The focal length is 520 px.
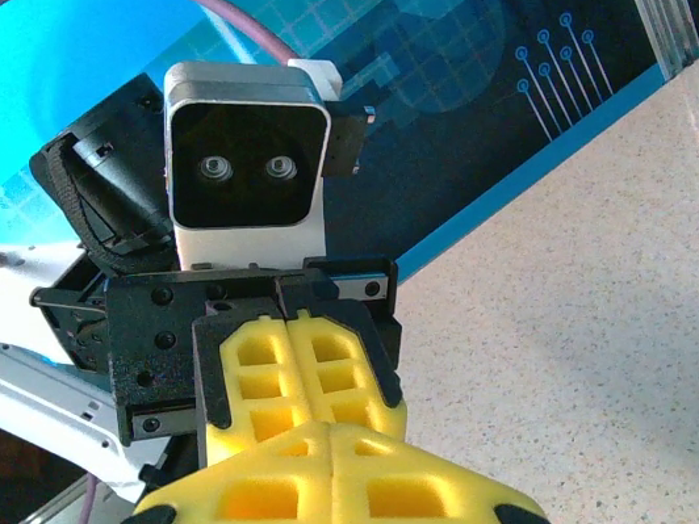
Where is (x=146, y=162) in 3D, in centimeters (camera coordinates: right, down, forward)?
(-8.3, -4.1, 20.6)

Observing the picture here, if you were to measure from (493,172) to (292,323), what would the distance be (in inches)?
26.84

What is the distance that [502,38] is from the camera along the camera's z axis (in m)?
0.703

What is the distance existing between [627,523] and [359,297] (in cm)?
27.1

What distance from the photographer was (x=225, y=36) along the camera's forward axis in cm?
59.1

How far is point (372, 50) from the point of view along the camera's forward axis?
2.189 ft

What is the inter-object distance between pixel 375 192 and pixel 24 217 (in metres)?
0.455

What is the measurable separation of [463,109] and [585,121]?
0.185m

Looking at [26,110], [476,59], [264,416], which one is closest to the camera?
[264,416]

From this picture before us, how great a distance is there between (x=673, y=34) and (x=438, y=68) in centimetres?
34.2

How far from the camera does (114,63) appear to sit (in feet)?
1.851

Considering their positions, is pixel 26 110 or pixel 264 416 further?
pixel 26 110

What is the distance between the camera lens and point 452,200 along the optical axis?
77.1cm

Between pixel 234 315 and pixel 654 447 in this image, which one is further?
pixel 654 447

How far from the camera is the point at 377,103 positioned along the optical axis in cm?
69.3

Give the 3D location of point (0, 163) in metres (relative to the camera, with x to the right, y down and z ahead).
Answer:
(-0.410, -0.116, 0.580)

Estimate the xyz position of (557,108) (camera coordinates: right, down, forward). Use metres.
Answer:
(0.303, -0.224, 0.760)

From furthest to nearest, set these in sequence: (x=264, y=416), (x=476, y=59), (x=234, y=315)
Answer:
(x=476, y=59)
(x=234, y=315)
(x=264, y=416)

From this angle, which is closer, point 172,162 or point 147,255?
point 172,162

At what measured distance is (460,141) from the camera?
2.430ft

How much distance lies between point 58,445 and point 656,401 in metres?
0.451

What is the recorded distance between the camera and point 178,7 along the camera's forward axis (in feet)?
1.841

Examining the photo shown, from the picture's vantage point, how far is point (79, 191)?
0.675 feet
